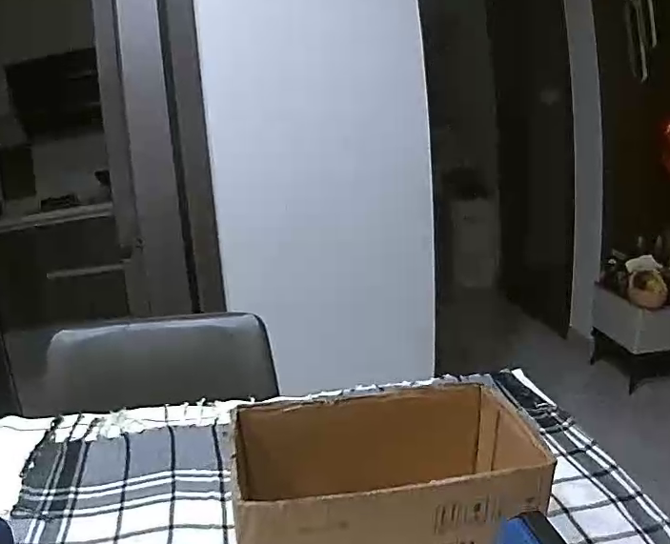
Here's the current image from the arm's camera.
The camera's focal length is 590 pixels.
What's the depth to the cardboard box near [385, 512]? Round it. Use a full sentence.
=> From where the picture was taken, the cardboard box near [385, 512] is about 0.4m away.
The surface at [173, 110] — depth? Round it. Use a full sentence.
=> Looking through the camera, the surface at [173, 110] is about 1.5m away.
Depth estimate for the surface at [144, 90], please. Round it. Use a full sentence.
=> The distance from the camera to the surface at [144, 90] is 1.6m.
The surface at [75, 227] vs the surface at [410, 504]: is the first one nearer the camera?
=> no
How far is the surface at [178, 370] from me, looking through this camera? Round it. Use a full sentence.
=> The camera is separated from the surface at [178, 370] by 0.9m.
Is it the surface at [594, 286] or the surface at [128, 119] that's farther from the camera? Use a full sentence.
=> Of the surface at [594, 286] and the surface at [128, 119], the camera is farther from the surface at [594, 286].
